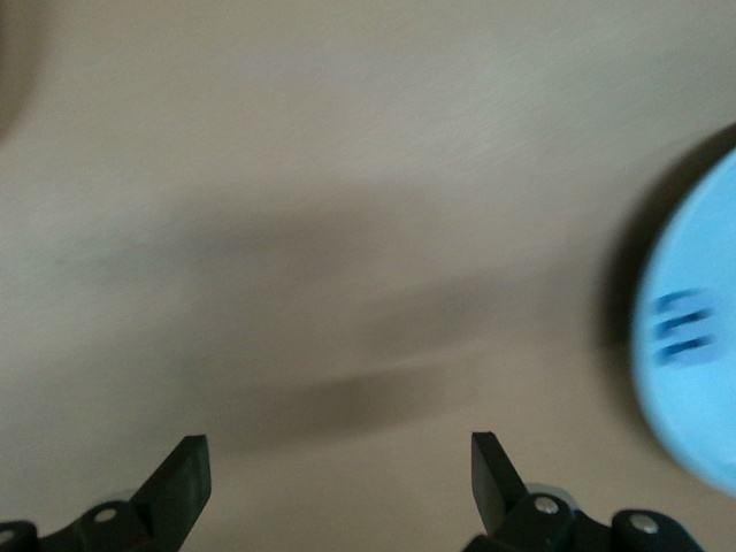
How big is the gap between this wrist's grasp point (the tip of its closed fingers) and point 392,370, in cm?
6.9

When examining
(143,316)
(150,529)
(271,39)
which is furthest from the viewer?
(143,316)

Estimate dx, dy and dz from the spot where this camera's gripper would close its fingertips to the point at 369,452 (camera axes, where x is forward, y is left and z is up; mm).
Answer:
(74, -10, -34)

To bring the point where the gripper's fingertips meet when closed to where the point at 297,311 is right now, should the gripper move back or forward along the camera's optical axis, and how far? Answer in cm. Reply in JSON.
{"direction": "forward", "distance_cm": 5.8}

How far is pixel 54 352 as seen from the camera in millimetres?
227

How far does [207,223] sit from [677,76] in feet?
0.74

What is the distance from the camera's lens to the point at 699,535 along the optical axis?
9.74 inches

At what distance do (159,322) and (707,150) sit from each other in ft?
0.90

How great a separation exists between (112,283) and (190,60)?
11.3 centimetres

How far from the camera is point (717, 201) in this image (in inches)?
7.95

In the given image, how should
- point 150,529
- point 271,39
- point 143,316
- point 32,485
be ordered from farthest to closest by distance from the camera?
point 32,485
point 143,316
point 271,39
point 150,529

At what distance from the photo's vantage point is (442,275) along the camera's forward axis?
21.7 cm

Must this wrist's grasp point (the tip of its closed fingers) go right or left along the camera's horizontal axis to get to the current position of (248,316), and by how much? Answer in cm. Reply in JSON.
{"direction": "left", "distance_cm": 5.0}

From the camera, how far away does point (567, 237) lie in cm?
21.3

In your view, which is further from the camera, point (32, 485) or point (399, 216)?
point (32, 485)

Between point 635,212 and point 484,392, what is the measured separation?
0.11 meters

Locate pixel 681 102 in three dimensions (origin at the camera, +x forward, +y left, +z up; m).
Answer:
(0.200, -0.141, 0.079)

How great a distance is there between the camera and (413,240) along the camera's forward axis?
0.21 meters

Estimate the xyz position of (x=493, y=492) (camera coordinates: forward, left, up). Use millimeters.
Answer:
(121, -34, -59)

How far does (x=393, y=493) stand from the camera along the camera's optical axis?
0.24 metres

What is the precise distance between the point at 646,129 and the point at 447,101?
3.64 inches

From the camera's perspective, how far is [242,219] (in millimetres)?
212

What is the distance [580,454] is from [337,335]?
0.479ft

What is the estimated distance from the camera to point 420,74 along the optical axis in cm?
19.8

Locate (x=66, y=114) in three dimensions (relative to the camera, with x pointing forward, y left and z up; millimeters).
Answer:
(202, 140, 75)

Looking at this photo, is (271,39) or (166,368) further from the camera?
(166,368)

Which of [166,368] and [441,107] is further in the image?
[166,368]
